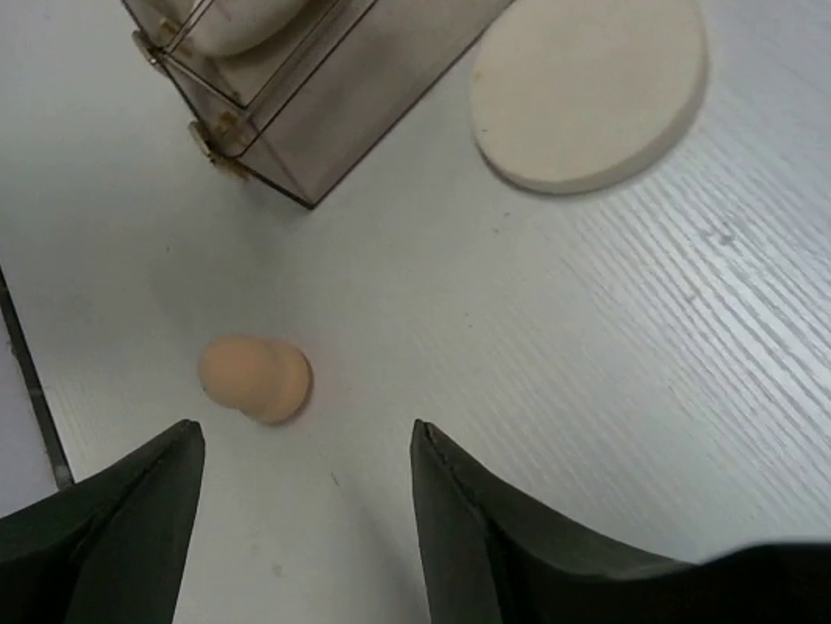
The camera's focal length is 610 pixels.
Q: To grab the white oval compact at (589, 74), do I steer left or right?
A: right
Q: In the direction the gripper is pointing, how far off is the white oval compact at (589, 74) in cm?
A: 14.9
